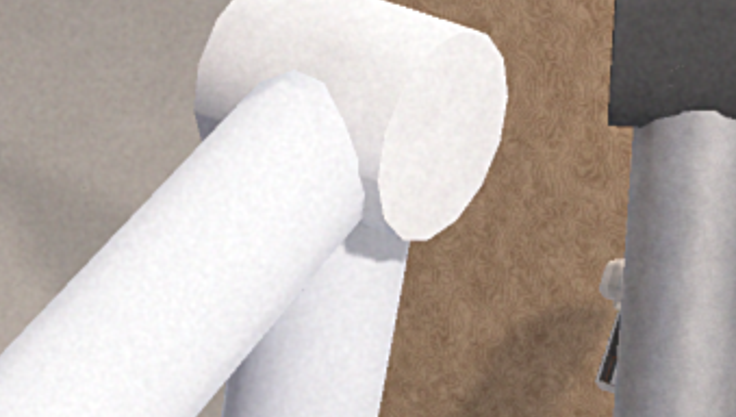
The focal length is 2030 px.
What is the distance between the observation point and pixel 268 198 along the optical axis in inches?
33.12

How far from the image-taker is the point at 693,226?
3.483ft

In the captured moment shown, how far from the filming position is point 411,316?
1815 millimetres

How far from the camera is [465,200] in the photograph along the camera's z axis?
3.086 feet

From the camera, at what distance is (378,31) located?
35.06 inches
